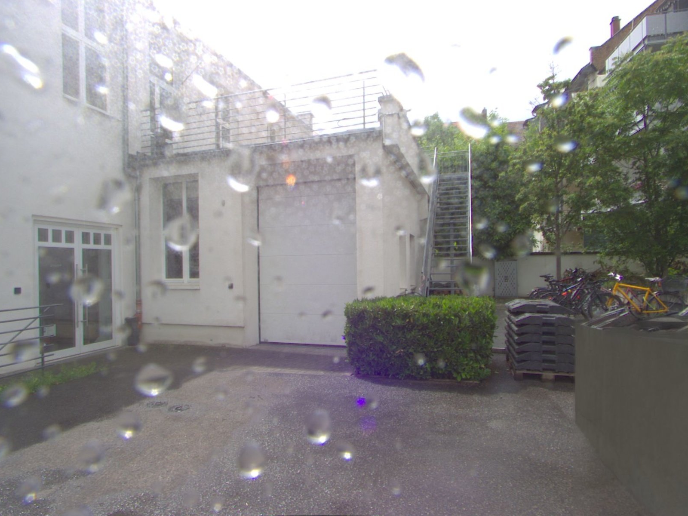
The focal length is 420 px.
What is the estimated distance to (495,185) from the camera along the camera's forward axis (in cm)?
1788

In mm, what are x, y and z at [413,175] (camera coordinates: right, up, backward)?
(1720, 1963, -10628)

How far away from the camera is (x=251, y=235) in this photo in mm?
9078

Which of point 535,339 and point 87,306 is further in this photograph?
point 87,306

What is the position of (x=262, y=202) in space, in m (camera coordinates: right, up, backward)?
(-1.81, 1.19, -9.34)

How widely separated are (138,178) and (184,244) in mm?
2483

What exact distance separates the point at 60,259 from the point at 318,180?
22.8 feet

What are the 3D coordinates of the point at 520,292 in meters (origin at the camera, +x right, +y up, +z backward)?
(7.19, -1.37, -17.73)

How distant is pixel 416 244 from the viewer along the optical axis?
12377mm

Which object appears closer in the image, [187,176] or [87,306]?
[87,306]

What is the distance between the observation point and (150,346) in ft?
29.0

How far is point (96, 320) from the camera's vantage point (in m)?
9.70

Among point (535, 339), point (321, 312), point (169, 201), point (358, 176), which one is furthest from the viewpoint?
point (169, 201)

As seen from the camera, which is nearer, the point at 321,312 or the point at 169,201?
the point at 321,312

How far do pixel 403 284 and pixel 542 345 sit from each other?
17.0 feet

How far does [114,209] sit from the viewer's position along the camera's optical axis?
8896 millimetres

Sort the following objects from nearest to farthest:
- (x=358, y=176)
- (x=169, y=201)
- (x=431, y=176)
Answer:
(x=358, y=176) < (x=169, y=201) < (x=431, y=176)

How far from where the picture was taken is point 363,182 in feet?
26.1

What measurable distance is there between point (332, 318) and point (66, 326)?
6.47 m

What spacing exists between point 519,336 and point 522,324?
9.5 inches

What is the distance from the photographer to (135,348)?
346 inches

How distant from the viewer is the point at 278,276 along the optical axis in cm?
920

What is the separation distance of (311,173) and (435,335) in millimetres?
4676
